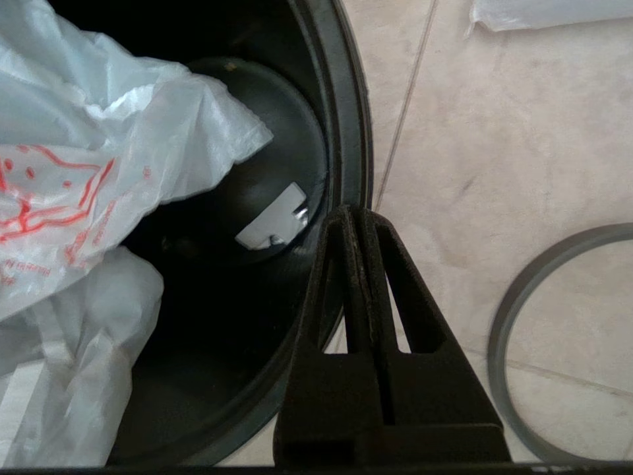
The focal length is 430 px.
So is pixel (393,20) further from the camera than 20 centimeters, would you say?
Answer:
yes
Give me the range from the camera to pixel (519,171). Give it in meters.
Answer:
around 0.363 meters
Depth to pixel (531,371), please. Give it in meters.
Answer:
around 0.396 meters
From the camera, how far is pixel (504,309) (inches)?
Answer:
around 15.1 inches
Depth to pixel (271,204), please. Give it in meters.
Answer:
around 0.372 meters
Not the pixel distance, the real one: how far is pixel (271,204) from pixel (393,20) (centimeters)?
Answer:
around 18.7 centimeters
